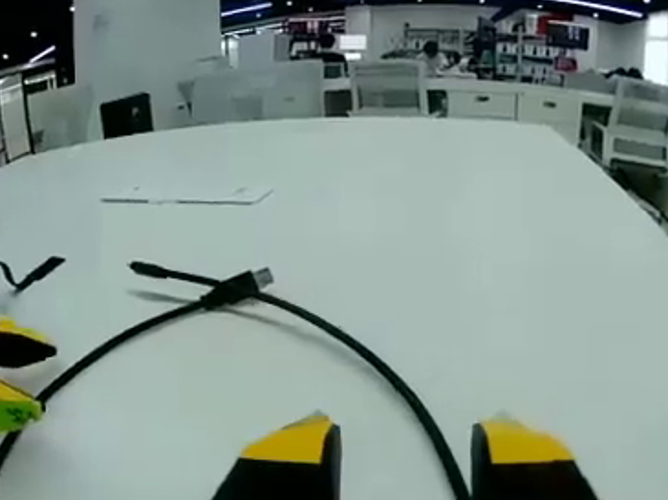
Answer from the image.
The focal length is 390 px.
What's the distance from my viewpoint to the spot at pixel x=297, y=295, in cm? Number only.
26.8
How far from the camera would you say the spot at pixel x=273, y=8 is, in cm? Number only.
549.3
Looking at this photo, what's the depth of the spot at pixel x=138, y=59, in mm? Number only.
2465
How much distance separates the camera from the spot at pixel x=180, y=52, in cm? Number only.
281.0
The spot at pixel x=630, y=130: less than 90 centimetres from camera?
Nope.
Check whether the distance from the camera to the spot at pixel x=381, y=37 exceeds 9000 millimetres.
Nope.
